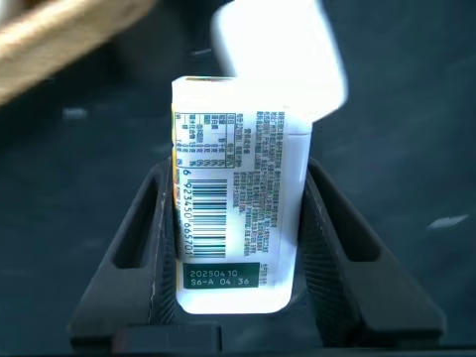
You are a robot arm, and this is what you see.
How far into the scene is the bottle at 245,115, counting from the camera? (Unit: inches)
4
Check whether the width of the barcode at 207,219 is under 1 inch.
yes
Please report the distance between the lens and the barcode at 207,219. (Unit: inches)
4
